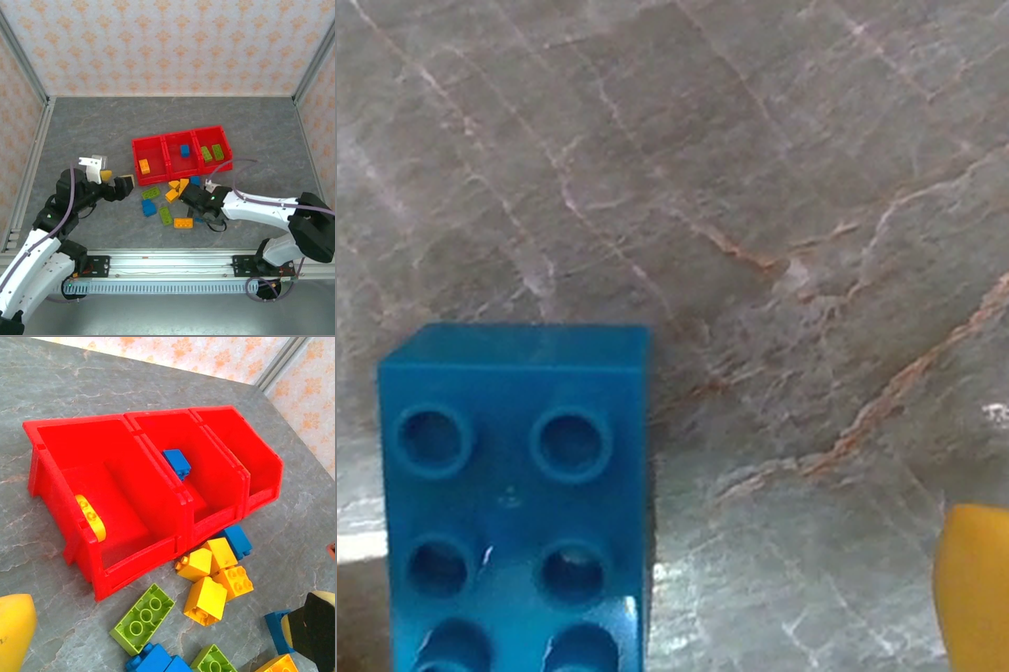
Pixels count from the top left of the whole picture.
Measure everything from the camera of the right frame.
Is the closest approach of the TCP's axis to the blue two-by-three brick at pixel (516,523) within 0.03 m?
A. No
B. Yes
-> B
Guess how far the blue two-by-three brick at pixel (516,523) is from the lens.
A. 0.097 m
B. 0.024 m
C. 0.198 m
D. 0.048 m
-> A
